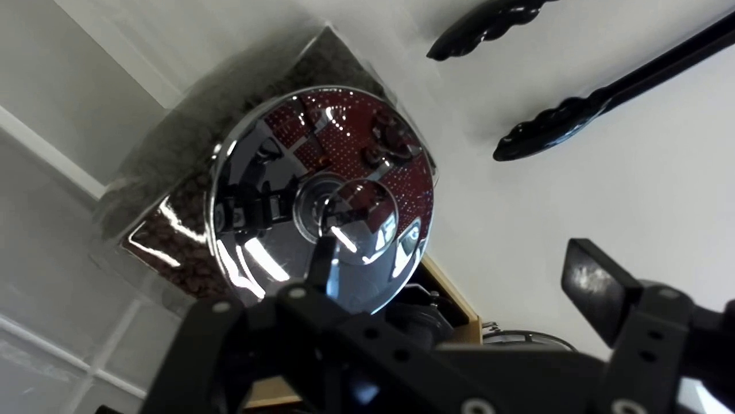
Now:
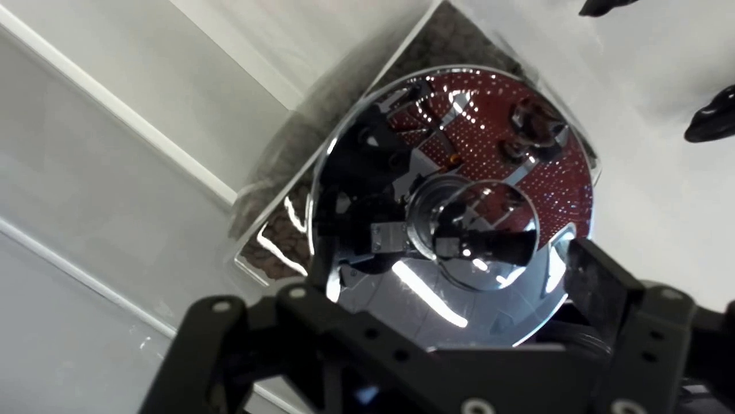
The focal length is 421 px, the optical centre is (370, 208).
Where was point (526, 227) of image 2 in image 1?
[387, 218]
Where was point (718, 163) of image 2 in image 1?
[514, 176]
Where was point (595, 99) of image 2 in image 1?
[435, 121]
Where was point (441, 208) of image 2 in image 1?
[326, 201]
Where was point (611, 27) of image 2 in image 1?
[448, 69]
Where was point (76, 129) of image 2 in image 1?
out of view
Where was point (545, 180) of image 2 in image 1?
[397, 183]
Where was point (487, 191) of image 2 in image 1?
[359, 187]
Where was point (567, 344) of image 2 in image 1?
[410, 321]
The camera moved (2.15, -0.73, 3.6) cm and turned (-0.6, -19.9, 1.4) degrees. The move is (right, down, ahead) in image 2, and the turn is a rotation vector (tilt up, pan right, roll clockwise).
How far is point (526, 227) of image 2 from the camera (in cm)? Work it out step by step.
In image 1: (387, 218)
Lens distortion: small
Corrected for the turn = (387, 218) rotated by (0.6, 19.9, -1.4) degrees = (542, 212)
Disparity in x = 542 - 526 = 16 px
Pixels from centre = 542 - 370 = 172 px
Depth = (focal length * move right - pixels from centre * move ahead) / disparity = (421 * 2.15 - 172 * 3.6) / 16 = (905.15 - 619.2) / 16 = 285.95 / 16 = 17.9 cm
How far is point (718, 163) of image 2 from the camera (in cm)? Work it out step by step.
In image 1: (514, 176)
Lens distortion: small
Corrected for the turn = (514, 176) rotated by (0.6, 19.9, -1.4) degrees = (707, 158)
Disparity in x = 707 - 718 = -11 px
Pixels from centre = 707 - 370 = 337 px
Depth = (focal length * move right - pixels from centre * move ahead) / disparity = (421 * 2.15 - 337 * 3.6) / (-11) = (905.15 - 1213.2) / (-11) = -308.05 / (-11) = 28.0 cm
